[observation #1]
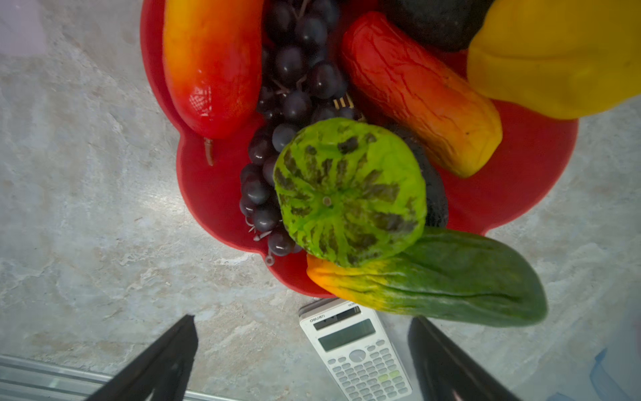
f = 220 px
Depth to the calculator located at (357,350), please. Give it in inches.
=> 9.8
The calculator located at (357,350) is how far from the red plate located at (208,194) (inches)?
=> 8.9
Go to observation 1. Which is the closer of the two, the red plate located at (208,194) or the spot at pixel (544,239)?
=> red plate located at (208,194)
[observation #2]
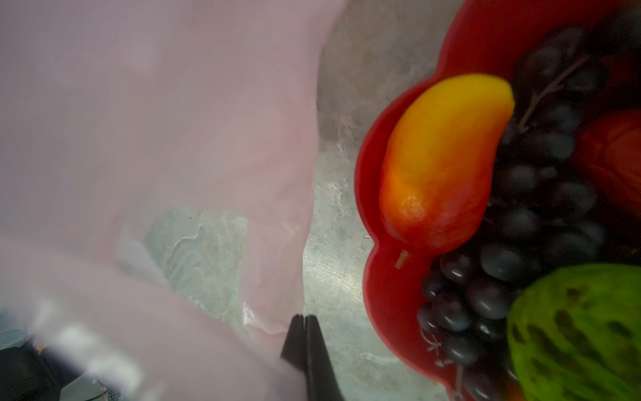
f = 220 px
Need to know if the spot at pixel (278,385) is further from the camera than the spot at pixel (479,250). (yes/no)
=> no
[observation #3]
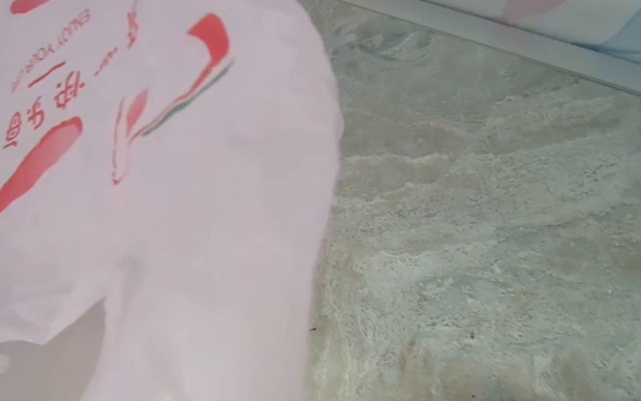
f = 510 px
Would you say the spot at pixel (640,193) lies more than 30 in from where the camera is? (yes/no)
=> no
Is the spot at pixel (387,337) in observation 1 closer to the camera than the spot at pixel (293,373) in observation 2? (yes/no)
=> no
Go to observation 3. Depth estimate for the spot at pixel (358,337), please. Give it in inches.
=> 12.9
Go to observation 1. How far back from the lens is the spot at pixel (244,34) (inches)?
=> 3.9
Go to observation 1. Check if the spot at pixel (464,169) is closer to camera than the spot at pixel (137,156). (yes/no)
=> yes
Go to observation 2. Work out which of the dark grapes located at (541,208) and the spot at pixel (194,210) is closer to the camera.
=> dark grapes located at (541,208)
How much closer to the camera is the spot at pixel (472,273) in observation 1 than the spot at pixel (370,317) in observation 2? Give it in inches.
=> 1.3
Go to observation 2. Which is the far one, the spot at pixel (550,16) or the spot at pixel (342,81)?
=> spot at pixel (342,81)
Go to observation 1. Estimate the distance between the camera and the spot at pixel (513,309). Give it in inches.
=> 4.0
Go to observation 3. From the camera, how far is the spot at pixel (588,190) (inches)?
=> 14.4
